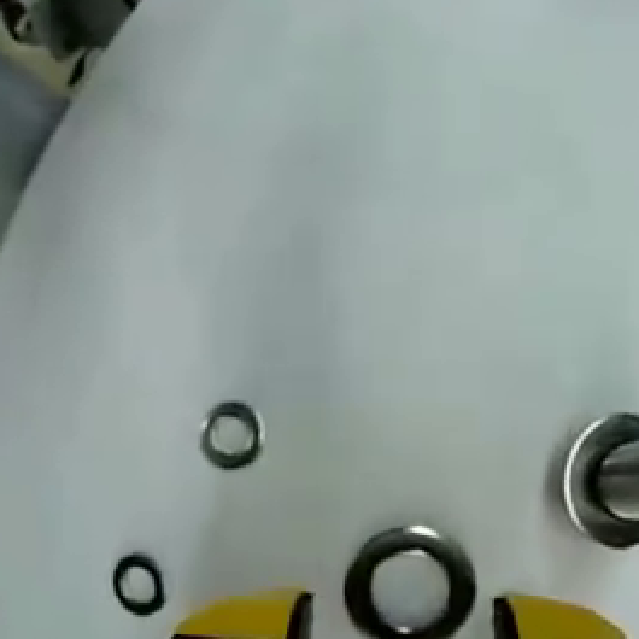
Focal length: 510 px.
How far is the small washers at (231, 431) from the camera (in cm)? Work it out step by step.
Actual size ≈ 1.9 cm
Opposite edges: (231, 401), (231, 469)
Apparent size = 469 - 401 = 68 px
Depth = focal length · actual size / apparent size = 510 · 1.9 / 68 = 14.2 cm
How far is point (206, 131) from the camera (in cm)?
16.8
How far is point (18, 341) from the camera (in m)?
0.151
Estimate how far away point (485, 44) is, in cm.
17.7
